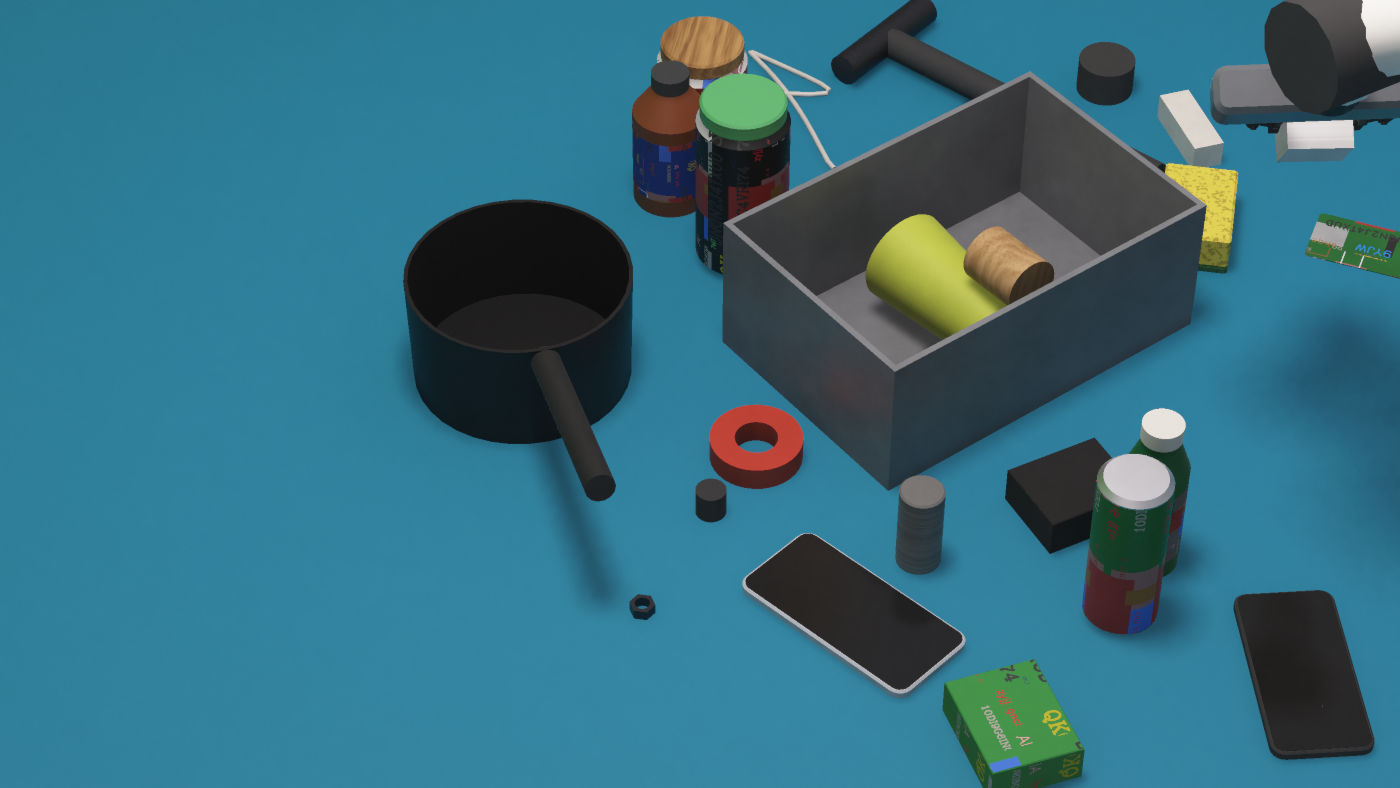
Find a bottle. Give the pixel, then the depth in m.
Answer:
[665, 142], 2.620 m

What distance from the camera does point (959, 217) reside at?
2.661m

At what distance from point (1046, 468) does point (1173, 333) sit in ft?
0.696

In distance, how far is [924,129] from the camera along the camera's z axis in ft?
8.416

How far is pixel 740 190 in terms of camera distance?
2.552 meters

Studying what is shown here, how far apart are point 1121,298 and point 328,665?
2.133 ft

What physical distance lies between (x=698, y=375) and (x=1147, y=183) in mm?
369

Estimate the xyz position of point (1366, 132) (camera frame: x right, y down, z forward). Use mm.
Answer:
(546, -214, 2751)

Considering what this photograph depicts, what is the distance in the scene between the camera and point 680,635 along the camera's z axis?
2.351 meters

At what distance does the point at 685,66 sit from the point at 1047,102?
0.282 m

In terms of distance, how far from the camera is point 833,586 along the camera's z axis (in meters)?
2.374

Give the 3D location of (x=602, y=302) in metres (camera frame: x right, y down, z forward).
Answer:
(-0.075, -0.070, 2.573)

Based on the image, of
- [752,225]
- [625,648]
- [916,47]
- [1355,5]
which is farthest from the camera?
[916,47]

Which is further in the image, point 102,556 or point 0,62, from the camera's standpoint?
point 0,62

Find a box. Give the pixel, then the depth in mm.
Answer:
[1013, 728], 2251 mm

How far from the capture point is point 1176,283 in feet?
8.324

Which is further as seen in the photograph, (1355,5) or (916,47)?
(916,47)

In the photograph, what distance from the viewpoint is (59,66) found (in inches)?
110.71

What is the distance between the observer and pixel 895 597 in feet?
7.764
